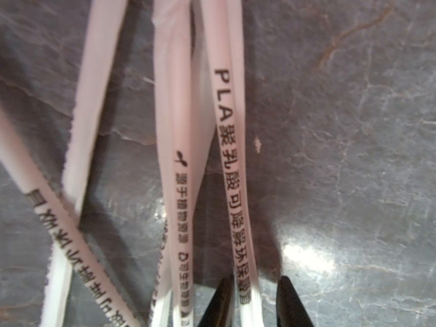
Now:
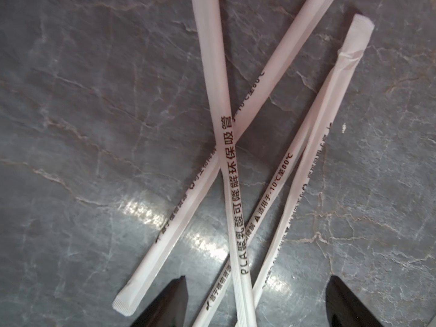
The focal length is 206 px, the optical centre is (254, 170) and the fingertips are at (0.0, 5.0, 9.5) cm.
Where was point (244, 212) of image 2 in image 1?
[138, 296]
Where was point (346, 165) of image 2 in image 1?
[279, 199]
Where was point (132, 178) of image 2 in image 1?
out of view
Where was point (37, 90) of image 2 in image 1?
out of view
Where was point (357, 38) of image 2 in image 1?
out of view
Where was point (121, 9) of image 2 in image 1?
out of view
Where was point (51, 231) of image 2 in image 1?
out of view
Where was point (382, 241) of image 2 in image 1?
[373, 288]
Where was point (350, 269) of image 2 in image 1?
out of view
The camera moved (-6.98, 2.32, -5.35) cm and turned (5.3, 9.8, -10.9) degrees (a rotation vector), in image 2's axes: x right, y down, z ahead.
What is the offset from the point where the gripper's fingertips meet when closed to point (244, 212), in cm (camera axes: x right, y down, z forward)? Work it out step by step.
In image 1: (138, 296)
Lens distortion: small
Corrected for the turn = (138, 296) rotated by (-5.3, -9.8, 10.9) degrees = (46, 311)
Shift in x = 46 - 244 = -198 px
Pixels from centre = 46 - 254 = -208 px
Depth = (focal length * move right - pixels from centre * move ahead) / shift = (206 * (-6.98) - (-208) * (-5.35)) / (-198) = (-1437.88 - 1112.8) / (-198) = -2550.68 / (-198) = 12.9 cm
Right of the camera = (x - centre x) * depth / focal length = (244 - 254) * 12.9 / 206 = -0.6 cm
Down from the camera = (y - centre y) * depth / focal length = (212 - 170) * 12.9 / 206 = 2.6 cm
Offset = (right, down, depth) - fingertips = (-0.6, 2.6, 12.9) - (0.0, 5.0, 9.5) = (-0.6, -2.4, 3.4) cm
Is that point where the fingertips would close? no
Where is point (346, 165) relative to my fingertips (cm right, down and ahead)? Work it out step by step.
In image 1: (279, 199)
Lens distortion: small
Corrected for the turn = (279, 199) rotated by (-5.3, -9.8, 10.9) degrees = (236, 219)
Shift in x = 236 - 346 = -110 px
Pixels from centre = 236 - 254 = -18 px
Depth = (focal length * move right - pixels from centre * move ahead) / shift = (206 * (-6.98) - (-18) * (-5.35)) / (-110) = (-1437.88 - 96.3) / (-110) = -1534.18 / (-110) = 13.9 cm
Right of the camera = (x - centre x) * depth / focal length = (346 - 254) * 13.9 / 206 = 6.2 cm
Down from the camera = (y - centre y) * depth / focal length = (165 - 170) * 13.9 / 206 = -0.3 cm
Offset = (right, down, depth) - fingertips = (6.2, -0.3, 13.9) - (0.0, 5.0, 9.5) = (6.2, -5.3, 4.4) cm
Is that point where the fingertips would close? no
